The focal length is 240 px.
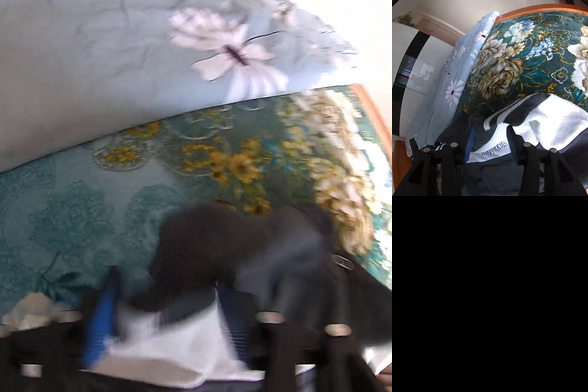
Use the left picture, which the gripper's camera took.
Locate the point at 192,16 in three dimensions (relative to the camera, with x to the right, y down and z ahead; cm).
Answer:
(0.5, -29.7, 31.6)

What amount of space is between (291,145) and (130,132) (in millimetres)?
265

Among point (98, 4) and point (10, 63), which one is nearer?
point (10, 63)

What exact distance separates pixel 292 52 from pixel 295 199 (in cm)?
31.4

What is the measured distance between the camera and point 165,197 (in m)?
0.259

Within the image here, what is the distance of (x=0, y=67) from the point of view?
176 mm

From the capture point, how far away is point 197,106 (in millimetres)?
292

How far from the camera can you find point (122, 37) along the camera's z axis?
0.252 meters

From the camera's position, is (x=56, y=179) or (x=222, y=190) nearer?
(x=56, y=179)

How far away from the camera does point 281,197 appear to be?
0.334 meters

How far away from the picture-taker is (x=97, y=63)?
0.760 feet

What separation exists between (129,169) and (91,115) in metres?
0.072

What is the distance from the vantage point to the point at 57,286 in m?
0.186

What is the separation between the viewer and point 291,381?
0.148 feet

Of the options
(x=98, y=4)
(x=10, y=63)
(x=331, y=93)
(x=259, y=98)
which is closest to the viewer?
(x=10, y=63)

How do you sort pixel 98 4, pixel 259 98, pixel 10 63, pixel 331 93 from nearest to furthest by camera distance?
pixel 10 63, pixel 98 4, pixel 259 98, pixel 331 93

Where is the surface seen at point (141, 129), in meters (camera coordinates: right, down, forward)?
(-0.063, -0.079, 0.270)

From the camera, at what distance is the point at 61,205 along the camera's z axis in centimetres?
20.9

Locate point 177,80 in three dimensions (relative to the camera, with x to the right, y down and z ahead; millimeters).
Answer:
(-19, -142, 268)

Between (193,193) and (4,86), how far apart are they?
25.4 cm

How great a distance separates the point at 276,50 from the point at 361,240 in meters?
0.412

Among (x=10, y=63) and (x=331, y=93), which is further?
(x=331, y=93)

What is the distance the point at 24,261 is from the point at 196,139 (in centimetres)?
24.2
